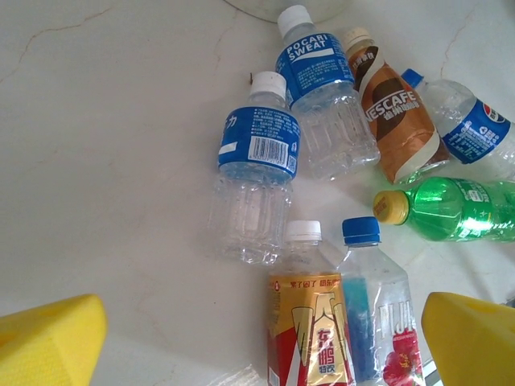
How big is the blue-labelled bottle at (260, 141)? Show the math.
True size ≈ 15.5 cm
Endpoints: (241, 259), (272, 72)
Size in pixels = √((272 - 241)² + (259 - 72)²) = 190 px
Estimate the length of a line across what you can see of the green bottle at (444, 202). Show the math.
True size ≈ 5.7 cm
Endpoints: (444, 178), (444, 240)
Size in pixels = 240 - 178 = 62 px
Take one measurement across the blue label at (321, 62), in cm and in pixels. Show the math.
True size ≈ 5.5 cm
Endpoints: (284, 77), (344, 54)
Size in pixels = √((344 - 284)² + (77 - 54)²) = 64 px
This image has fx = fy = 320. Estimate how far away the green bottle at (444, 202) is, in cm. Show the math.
Distance = focal length · true size / size in pixels = 320 · 5.7 / 62 = 29.4 cm
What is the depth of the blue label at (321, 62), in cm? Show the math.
Distance = focal length · true size / size in pixels = 320 · 5.5 / 64 = 27.5 cm
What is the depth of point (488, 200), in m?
0.279
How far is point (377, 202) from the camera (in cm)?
28.9
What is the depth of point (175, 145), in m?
0.279
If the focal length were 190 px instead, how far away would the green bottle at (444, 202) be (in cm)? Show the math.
Distance = focal length · true size / size in pixels = 190 · 5.7 / 62 = 17.5 cm
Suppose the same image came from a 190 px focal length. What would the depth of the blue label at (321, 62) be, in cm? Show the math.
Distance = focal length · true size / size in pixels = 190 · 5.5 / 64 = 16.3 cm
